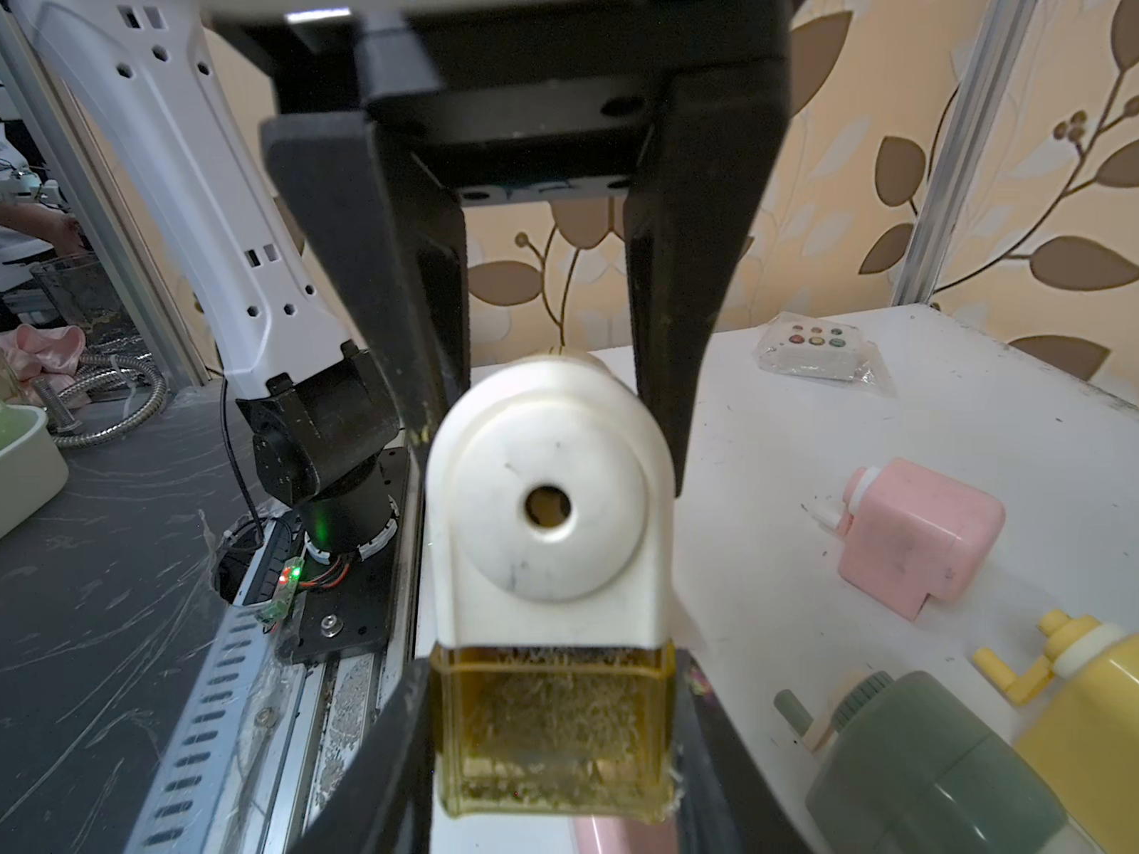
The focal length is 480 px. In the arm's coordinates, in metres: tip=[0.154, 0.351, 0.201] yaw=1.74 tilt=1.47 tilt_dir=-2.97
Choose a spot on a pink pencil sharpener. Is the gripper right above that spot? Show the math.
Pink pencil sharpener: pixel (919, 526)
Going straight down, the gripper lands at: (556, 692)
Gap right in the image ≈ 0.207 m
Gap up in the image ≈ 0.156 m
Image right, in the arm's axes = (cos(yaw), sin(yaw)) = (cos(1.74), sin(1.74)) = (-0.168, 0.986)
Image up, in the arm's axes = (-sin(yaw), cos(yaw)) = (-0.986, -0.168)
Move = gap right × image right + gap up × image up = 0.207 × (-0.168, 0.986) + 0.156 × (-0.986, -0.168) = (-0.189, 0.178) m
Goal = tip + move = (0.154, 0.351) + (-0.189, 0.178) = (-0.035, 0.529) m
Length of the move = √((-0.189)² + 0.178²) = 0.260 m
Lined up (within 0.02 m)? 0.260 ≥ 0.02, so no
